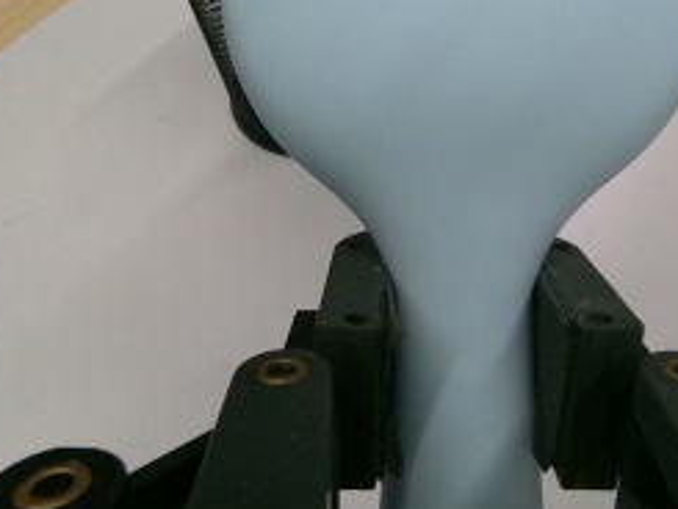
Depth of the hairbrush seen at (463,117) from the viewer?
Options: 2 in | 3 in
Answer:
3 in
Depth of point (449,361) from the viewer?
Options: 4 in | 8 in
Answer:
4 in
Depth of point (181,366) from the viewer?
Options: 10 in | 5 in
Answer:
10 in
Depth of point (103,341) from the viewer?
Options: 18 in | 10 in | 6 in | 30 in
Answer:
10 in
